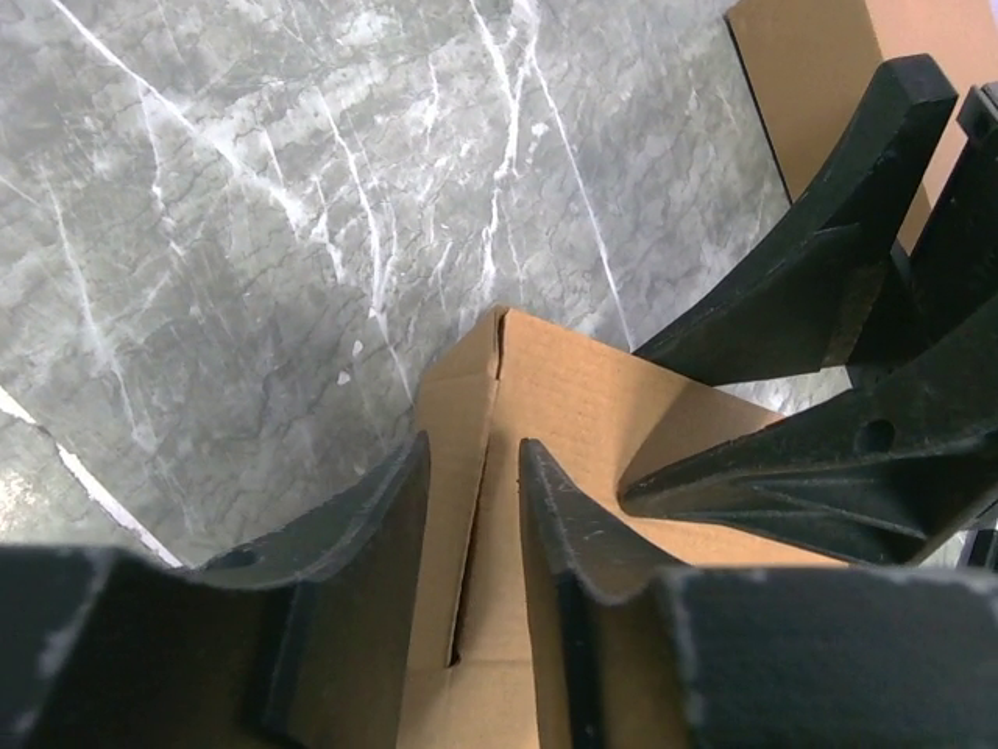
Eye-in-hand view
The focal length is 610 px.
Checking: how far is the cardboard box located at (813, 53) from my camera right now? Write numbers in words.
Three hundred four millimetres.
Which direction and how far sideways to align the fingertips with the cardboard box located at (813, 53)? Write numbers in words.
Right by one hundred sixty-two millimetres.
